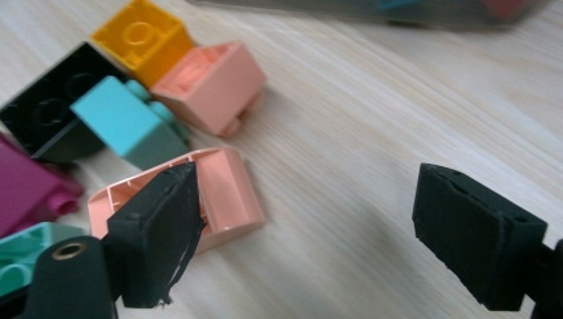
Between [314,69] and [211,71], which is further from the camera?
[314,69]

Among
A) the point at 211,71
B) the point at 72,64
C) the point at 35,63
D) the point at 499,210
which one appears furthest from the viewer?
the point at 35,63

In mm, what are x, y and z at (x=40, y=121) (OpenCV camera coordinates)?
(-99, -15, 117)

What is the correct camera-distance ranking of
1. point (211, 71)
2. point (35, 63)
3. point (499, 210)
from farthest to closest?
point (35, 63)
point (211, 71)
point (499, 210)

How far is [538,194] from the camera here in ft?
0.380

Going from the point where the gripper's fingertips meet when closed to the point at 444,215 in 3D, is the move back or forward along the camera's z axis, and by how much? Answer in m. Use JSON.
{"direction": "back", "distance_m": 0.035}

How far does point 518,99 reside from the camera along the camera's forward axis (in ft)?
0.430

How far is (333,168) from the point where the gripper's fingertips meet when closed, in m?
0.019

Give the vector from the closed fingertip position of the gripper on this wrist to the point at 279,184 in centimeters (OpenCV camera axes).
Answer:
(-0.9, 0.4, 1.2)

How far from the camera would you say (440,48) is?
143mm

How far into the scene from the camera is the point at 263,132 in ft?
0.437

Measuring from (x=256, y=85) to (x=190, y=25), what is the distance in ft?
0.242

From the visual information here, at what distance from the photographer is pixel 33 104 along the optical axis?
12.0cm

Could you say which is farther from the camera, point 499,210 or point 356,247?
point 356,247

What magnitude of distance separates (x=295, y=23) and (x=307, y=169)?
83 millimetres

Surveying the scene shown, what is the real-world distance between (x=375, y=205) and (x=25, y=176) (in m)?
0.136

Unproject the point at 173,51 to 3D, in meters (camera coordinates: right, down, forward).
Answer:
(-0.050, -0.050, 0.133)

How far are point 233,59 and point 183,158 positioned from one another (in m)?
0.041

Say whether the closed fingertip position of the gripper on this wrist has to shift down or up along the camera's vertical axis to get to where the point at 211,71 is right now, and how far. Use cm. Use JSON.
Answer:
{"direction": "up", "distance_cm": 3.8}

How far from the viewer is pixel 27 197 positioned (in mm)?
110

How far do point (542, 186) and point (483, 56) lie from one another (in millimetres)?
66

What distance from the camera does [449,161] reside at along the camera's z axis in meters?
0.123

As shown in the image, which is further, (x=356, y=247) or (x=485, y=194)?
(x=356, y=247)

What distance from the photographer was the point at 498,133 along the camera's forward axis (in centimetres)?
12.6

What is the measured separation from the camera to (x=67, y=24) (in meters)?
0.166

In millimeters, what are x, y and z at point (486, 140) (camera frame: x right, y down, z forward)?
(90, -8, 125)
